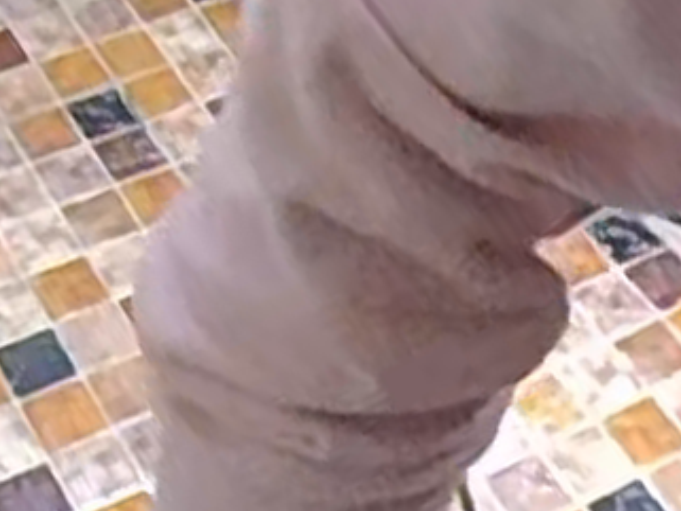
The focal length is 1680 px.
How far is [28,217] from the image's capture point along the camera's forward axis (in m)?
1.348

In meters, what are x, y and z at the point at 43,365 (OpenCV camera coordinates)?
(-0.221, 0.082, 1.250)

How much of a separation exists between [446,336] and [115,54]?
1169mm

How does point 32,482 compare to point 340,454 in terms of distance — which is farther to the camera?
point 32,482

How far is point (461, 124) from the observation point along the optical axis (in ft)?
1.058

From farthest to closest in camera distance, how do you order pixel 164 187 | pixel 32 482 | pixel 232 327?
pixel 164 187 → pixel 32 482 → pixel 232 327

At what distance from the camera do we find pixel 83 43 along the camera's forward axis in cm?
148.9

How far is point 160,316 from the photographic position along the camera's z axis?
1.258 feet

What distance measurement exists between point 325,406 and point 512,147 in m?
0.072

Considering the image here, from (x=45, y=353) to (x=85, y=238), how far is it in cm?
11.7

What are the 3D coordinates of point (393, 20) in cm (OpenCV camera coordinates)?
(1.0, -4.5, 31.8)

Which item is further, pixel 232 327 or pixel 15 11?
pixel 15 11

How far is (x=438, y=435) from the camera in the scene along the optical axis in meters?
0.374

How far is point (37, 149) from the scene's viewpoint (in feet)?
4.607

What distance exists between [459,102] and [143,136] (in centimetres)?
111.6

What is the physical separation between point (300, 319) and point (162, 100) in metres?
1.118

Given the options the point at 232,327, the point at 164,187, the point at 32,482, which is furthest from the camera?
the point at 164,187

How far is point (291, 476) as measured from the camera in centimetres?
36.8

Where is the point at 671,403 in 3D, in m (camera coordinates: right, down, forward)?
(0.243, 0.108, 1.259)

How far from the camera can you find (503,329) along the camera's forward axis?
1.204ft

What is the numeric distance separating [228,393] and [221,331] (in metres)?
0.014

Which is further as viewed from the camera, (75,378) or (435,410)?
(75,378)

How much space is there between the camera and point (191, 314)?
1.220 feet
